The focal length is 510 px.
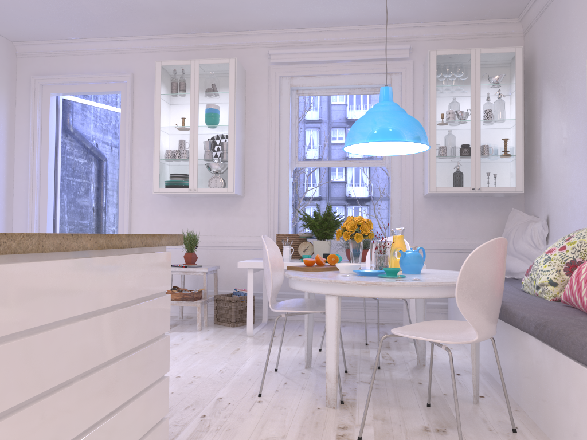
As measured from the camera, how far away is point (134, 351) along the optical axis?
5.47ft

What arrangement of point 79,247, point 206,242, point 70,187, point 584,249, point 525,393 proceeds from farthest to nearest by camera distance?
point 70,187 → point 206,242 → point 584,249 → point 525,393 → point 79,247

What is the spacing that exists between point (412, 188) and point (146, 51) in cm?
315

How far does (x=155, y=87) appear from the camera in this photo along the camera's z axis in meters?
4.99

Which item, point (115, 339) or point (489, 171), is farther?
point (489, 171)

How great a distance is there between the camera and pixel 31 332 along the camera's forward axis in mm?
1161

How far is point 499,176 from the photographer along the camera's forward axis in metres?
4.51

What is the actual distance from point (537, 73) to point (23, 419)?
4704mm

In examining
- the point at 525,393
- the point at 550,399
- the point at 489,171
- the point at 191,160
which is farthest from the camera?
the point at 191,160

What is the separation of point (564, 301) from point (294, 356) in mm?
1738

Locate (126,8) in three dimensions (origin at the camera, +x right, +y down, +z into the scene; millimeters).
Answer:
(-1552, -1962, 4722)

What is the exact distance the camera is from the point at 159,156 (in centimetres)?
496

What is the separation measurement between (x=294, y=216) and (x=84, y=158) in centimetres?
274

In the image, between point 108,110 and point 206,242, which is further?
point 108,110

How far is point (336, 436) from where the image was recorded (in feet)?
6.99

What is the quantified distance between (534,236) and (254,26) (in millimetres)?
3295

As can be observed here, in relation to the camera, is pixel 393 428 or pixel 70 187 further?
pixel 70 187

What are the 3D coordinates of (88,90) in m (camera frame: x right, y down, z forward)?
(-2.24, -1.42, 5.56)

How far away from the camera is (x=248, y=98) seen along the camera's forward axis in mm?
5259

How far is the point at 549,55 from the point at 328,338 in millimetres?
3258

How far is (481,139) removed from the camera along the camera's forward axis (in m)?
4.54

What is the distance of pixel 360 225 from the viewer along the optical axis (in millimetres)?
3116

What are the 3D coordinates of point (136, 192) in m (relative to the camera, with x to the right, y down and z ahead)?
(-1.66, -0.29, 5.39)
